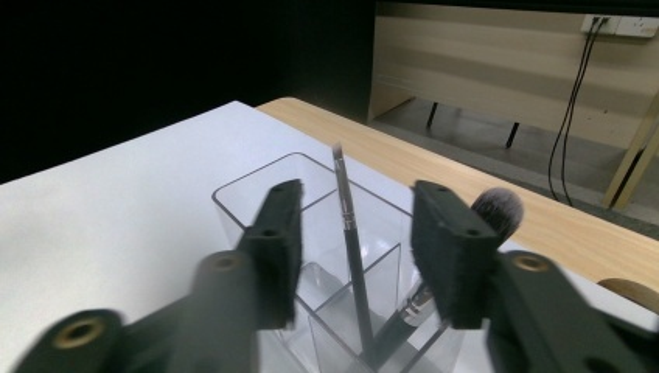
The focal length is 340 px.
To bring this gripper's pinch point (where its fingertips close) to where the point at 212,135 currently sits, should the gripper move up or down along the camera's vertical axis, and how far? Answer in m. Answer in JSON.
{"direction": "up", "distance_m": 0.075}

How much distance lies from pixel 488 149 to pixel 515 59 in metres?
0.519

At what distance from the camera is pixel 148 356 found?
0.059 m

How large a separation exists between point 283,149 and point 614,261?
0.336m

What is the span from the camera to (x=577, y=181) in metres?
1.356

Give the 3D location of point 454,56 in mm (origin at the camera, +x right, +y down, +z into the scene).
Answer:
(500, -514, 1337)

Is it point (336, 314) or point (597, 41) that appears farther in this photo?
point (597, 41)

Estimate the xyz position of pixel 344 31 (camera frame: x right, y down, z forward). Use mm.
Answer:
(52, -513, 1122)

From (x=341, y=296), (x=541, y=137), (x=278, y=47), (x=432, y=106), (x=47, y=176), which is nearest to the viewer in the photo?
(x=341, y=296)

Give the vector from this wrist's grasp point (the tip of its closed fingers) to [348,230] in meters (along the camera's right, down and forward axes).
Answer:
(0.000, 0.012, 0.031)

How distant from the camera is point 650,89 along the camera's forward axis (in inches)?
38.66

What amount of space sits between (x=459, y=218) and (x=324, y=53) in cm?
111.2

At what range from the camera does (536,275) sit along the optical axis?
0.062 meters

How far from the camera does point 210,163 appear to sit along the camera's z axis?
0.402 m

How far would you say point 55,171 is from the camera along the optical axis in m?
0.421

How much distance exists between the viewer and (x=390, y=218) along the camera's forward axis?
6.57 inches

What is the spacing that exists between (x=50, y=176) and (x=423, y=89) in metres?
1.405

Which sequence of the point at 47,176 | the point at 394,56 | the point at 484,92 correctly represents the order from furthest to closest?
the point at 394,56 > the point at 484,92 > the point at 47,176

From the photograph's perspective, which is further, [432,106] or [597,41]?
[432,106]

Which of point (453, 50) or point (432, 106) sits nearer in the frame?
point (453, 50)

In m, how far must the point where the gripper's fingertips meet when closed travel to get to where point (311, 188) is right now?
0.097

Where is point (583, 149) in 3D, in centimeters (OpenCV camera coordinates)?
(115.0, -16.2, 151.2)

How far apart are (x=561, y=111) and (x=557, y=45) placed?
0.221 meters

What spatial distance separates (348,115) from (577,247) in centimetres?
107.4

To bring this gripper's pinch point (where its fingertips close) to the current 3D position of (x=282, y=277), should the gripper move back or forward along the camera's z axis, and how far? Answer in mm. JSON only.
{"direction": "back", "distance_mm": 35}

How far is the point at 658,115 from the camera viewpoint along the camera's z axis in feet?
3.289

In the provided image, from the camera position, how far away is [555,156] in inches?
59.37
